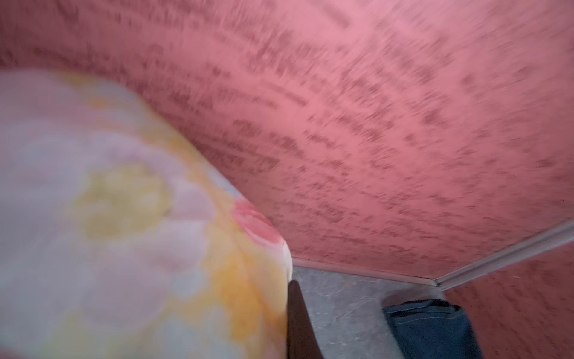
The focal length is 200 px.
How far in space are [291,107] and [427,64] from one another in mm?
163

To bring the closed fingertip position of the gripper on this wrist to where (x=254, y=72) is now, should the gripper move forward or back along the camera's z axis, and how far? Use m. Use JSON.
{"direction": "forward", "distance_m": 0.136}

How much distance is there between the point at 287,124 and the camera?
27.7 centimetres

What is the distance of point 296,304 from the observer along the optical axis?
0.253ft

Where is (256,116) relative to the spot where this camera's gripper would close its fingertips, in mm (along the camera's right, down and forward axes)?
(-37, -127, 174)

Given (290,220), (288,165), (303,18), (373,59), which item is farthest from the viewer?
(290,220)

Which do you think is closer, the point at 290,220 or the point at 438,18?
the point at 438,18

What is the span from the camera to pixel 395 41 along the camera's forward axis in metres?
0.215

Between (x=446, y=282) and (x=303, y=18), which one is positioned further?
(x=446, y=282)

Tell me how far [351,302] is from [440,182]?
0.366m

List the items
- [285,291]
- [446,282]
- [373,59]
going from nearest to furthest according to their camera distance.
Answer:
[285,291] → [373,59] → [446,282]

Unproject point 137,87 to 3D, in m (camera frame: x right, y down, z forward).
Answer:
(-0.173, -0.099, 0.236)

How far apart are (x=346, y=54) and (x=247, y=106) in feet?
0.419

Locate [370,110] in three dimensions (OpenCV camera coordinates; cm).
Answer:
(11.4, -8.4, 26.8)

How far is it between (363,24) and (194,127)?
22.9 centimetres

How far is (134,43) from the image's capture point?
0.207m

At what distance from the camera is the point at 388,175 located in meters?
0.357

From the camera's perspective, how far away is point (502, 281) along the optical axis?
64.0 centimetres

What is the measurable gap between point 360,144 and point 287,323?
0.277 metres

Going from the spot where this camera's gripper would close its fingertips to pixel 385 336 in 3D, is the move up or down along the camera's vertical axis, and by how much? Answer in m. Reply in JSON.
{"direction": "down", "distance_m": 0.334}

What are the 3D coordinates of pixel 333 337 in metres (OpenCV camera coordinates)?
(0.113, 0.345, 0.467)

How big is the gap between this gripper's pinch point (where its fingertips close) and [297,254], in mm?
482

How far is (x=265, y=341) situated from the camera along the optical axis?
0.062 metres

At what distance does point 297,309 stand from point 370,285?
64.4 cm

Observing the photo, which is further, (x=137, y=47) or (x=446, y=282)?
(x=446, y=282)

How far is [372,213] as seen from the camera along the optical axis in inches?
17.18

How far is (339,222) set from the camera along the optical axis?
455mm
